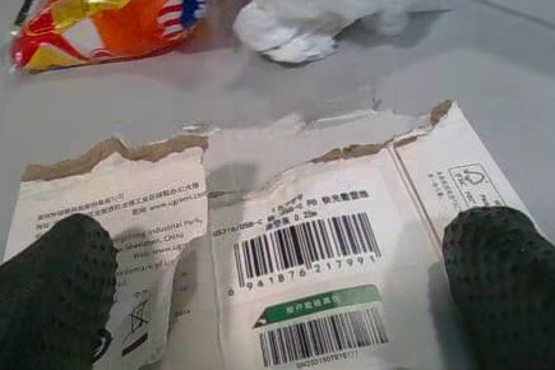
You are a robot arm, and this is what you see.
Q: Estimate the distance from the camera to the barcode at (x=356, y=328).
A: 10.3cm
Q: What's the end-to-end length of the barcode at (x=356, y=328)?
A: 2.5cm
